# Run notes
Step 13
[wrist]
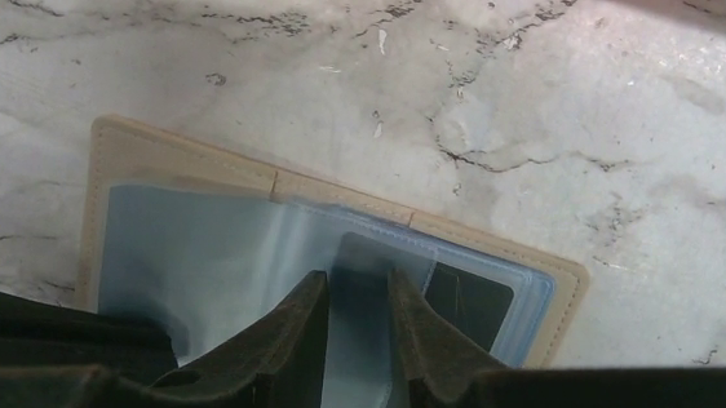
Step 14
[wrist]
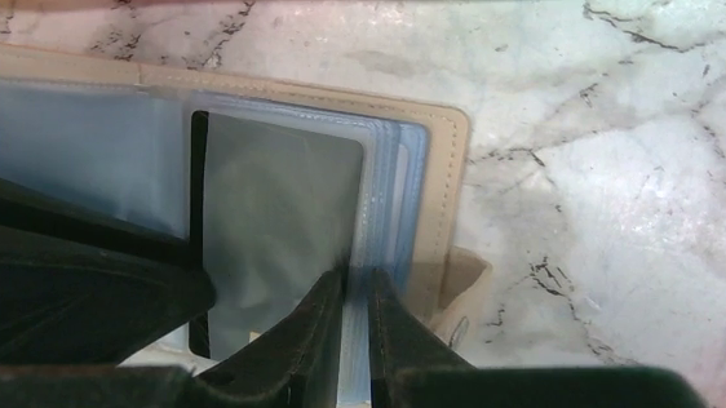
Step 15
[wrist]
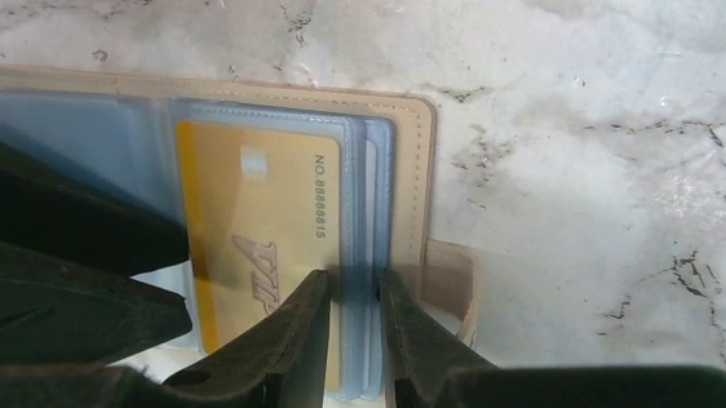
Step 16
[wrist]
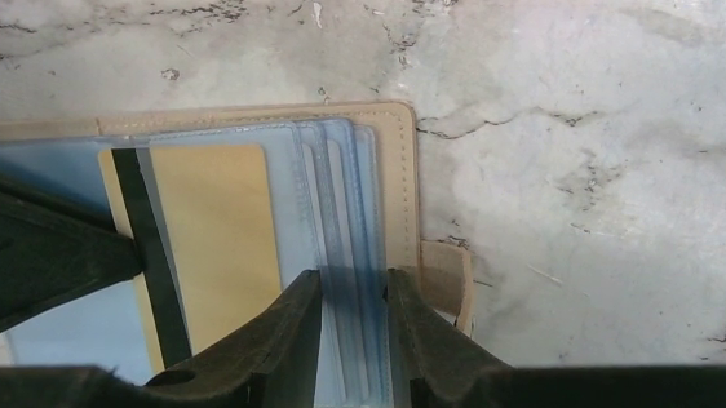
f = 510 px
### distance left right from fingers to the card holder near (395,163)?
right by 1.2 cm

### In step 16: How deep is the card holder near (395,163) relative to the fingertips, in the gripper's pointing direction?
2.3 cm

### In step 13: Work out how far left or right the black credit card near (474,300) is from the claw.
right by 3.7 cm

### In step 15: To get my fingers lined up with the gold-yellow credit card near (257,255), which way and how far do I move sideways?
left by 3.1 cm

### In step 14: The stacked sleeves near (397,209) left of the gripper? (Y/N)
N

